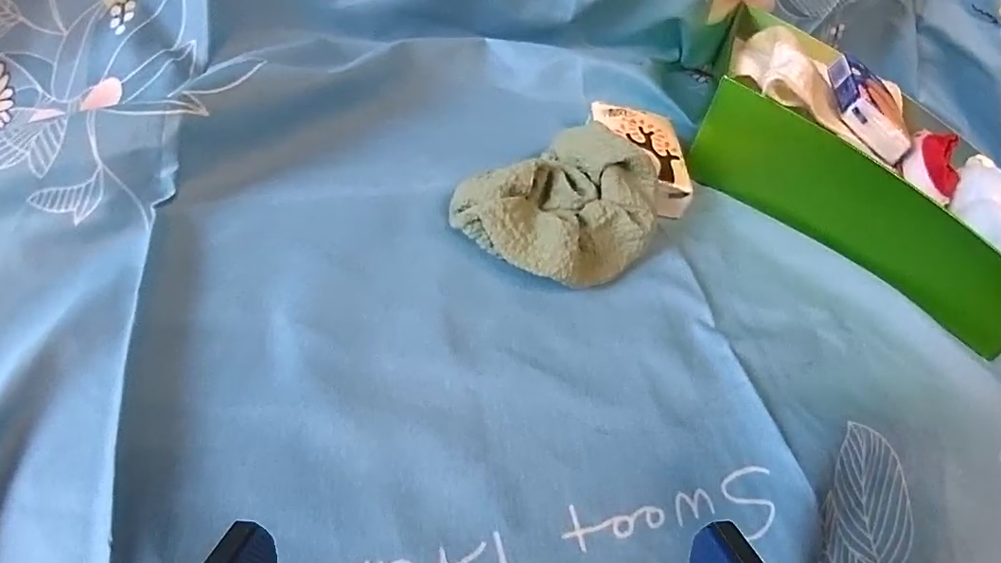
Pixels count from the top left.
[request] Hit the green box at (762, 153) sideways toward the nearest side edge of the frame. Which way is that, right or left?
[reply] Right
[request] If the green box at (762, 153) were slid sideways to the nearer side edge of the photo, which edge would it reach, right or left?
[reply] Right
